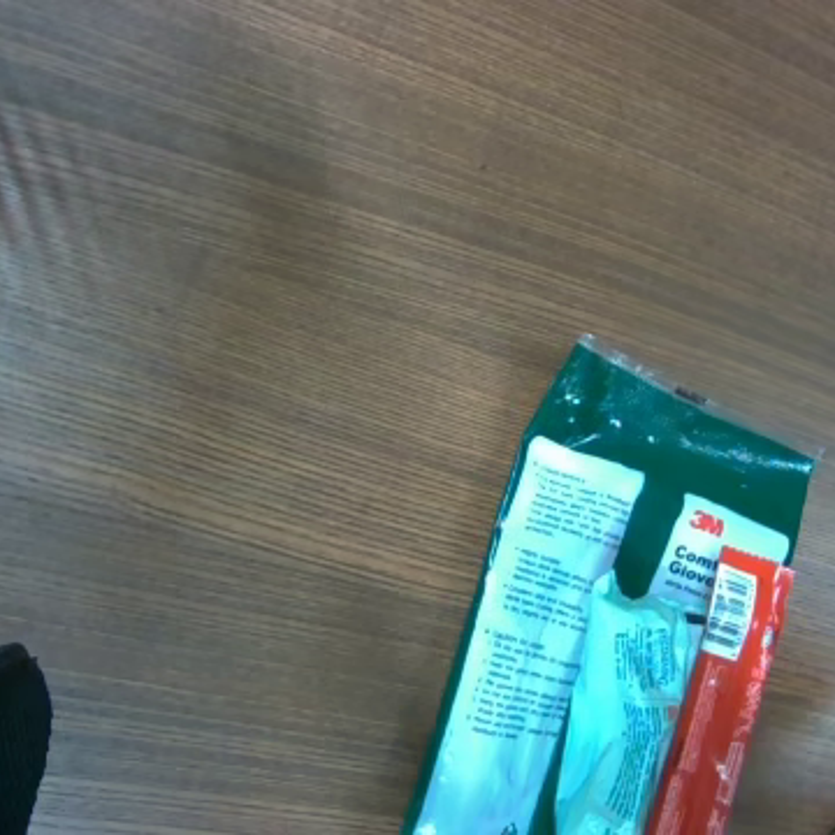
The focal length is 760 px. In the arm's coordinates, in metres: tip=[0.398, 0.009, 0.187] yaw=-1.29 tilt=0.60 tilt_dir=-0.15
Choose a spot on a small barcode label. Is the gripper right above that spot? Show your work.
Small barcode label: at (734, 601)
Spot straight below the gripper: (328, 546)
Offset right in the image ~ 0.144 m
Offset up in the image ~ -0.019 m
Image right, in the arm's axes = (cos(yaw), sin(yaw)) = (cos(-1.29), sin(-1.29)) = (0.277, -0.961)
Image up, in the arm's axes = (-sin(yaw), cos(yaw)) = (0.961, 0.277)
Move = offset right * image right + offset up * image up = 0.144 * (0.277, -0.961) + (-0.019) * (0.961, 0.277) = (0.022, -0.144) m
New position = tip + move = (0.398, 0.009) + (0.022, -0.144) = (0.420, -0.135) m
Length of the move = sqrt(0.022**2 + (-0.144)**2) = 0.146 m
Lined up (within 0.02 m)? 0.146 >= 0.02, so no
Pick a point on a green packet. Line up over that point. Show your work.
Green packet: at (650, 485)
Spot straight below the gripper: (328, 546)
Offset right in the image ~ 0.131 m
Offset up in the image ~ 0.024 m
Image right, in the arm's axes = (cos(yaw), sin(yaw)) = (cos(-1.29), sin(-1.29)) = (0.277, -0.961)
Image up, in the arm's axes = (-sin(yaw), cos(yaw)) = (0.961, 0.277)
Move = offset right * image right + offset up * image up = 0.131 * (0.277, -0.961) + 0.024 * (0.961, 0.277) = (0.059, -0.119) m
New position = tip + move = (0.398, 0.009) + (0.059, -0.119) = (0.457, -0.110) m
Length of the move = sqrt(0.059**2 + (-0.119)**2) = 0.133 m
Already lined up (within 0.02 m)? 0.133 >= 0.02, so no
